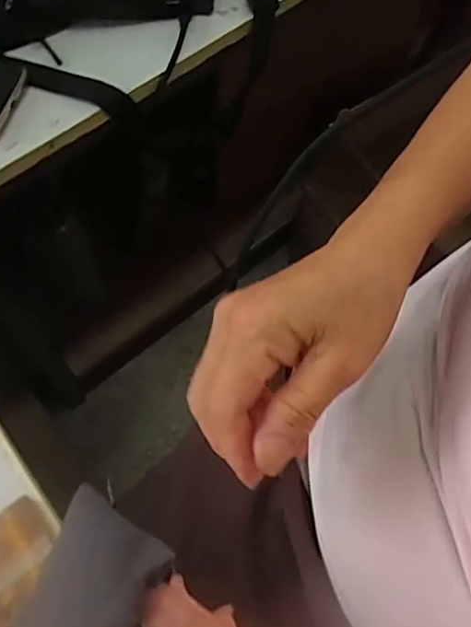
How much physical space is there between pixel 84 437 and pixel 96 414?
0.157 feet

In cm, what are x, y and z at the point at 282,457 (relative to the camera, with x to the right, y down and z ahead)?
(1.9, 5.9, 24.2)

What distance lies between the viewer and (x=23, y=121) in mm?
421

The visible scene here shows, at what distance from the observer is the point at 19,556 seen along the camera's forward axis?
304mm

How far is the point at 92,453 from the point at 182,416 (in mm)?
183

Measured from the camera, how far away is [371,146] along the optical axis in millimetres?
909

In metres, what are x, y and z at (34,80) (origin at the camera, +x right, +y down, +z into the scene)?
(-0.170, -0.197, 0.434)

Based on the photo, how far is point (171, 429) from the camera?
1.100 meters

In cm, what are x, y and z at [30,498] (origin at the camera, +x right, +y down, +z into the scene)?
(-11.8, 10.5, 32.2)

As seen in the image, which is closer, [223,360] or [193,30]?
[223,360]

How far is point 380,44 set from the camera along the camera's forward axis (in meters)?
1.010

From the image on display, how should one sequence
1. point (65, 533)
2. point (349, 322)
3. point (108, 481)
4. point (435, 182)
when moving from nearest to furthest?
point (65, 533) → point (349, 322) → point (435, 182) → point (108, 481)

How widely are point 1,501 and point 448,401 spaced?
251 mm

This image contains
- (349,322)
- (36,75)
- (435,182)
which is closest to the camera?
(349,322)

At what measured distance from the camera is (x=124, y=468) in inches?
41.65

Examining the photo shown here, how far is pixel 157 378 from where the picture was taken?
1.129 meters

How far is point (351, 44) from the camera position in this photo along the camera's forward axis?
0.995 metres

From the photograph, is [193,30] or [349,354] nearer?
[349,354]

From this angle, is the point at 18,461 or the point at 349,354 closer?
the point at 349,354

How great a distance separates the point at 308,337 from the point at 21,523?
0.652 feet

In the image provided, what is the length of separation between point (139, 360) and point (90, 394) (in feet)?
0.386

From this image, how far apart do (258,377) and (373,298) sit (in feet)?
0.196

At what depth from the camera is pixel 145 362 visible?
1139 millimetres
